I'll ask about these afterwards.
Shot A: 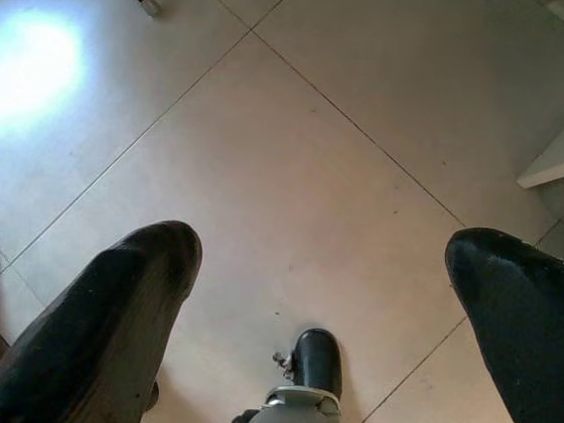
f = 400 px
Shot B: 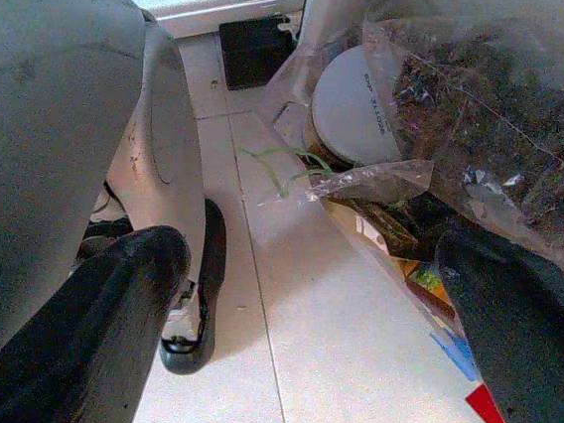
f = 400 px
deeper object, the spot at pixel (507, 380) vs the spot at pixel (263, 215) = The spot at pixel (263, 215)
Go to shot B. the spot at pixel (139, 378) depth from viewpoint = 8 centimeters
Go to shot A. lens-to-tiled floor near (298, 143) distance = 67 centimeters
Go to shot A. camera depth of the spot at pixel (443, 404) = 61 centimeters
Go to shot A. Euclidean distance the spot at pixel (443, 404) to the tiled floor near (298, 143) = 46 centimeters
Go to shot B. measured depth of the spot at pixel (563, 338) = 6 centimeters
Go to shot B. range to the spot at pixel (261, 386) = 53 centimeters
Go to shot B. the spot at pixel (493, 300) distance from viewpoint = 8 centimeters
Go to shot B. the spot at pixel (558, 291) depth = 7 centimeters
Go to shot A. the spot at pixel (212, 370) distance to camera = 65 centimeters
